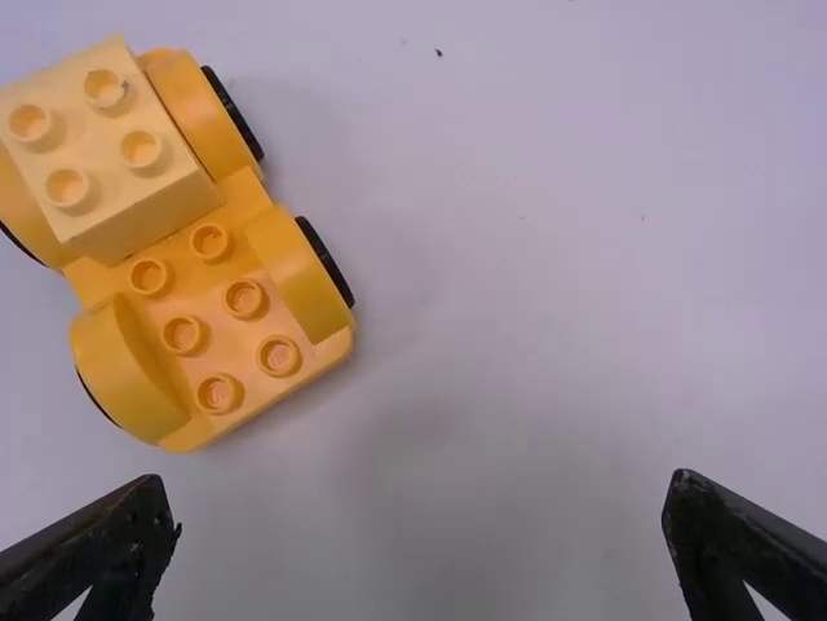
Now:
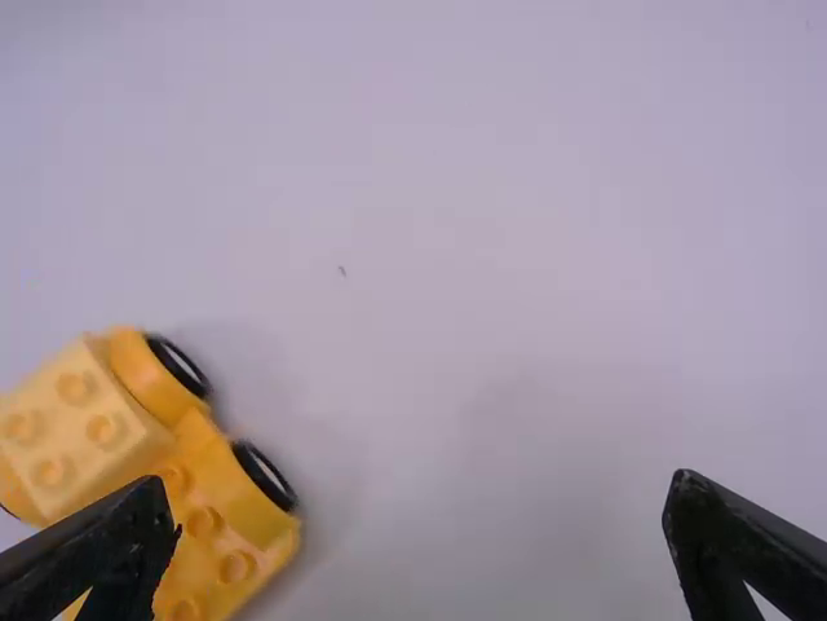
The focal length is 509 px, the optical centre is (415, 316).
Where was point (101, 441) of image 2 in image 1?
[136, 165]
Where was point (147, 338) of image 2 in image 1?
[201, 64]
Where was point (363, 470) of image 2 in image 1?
[428, 288]
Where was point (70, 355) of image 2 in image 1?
[103, 50]
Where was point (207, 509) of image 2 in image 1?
[255, 284]
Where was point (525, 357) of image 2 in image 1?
[635, 205]
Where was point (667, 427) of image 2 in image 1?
[773, 316]
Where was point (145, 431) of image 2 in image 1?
[195, 166]
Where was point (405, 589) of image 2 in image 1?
[454, 422]
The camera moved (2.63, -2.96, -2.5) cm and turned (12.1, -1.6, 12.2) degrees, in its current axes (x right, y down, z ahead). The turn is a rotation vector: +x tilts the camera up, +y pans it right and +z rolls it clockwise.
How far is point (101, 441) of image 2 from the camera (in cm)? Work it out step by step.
Match in image 1: (136, 165)
Lens distortion: small
Without the rotation = (136, 165) rotated by (-12.1, 1.6, -12.2) degrees = (148, 335)
Disparity in y = 335 - 441 = -106 px
Pixels from centre = 335 - 316 = 19 px
Depth = (focal length × move down - pixels from centre × move ahead) / disparity = (509 × (-2.96) - 19 × (-2.5)) / (-106) = (-1506.64 - (-47.5)) / (-106) = -1459.14 / (-106) = 13.8 cm
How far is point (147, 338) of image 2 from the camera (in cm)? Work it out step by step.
Match in image 1: (201, 64)
Lens distortion: small
Without the rotation = (201, 64) rotated by (-12.1, 1.6, -12.2) degrees = (197, 232)
Disparity in y = 232 - 338 = -106 px
Pixels from centre = 232 - 316 = -84 px
Depth = (focal length × move down - pixels from centre × move ahead) / disparity = (509 × (-2.96) - (-84) × (-2.5)) / (-106) = (-1506.64 - 210) / (-106) = -1716.64 / (-106) = 16.2 cm
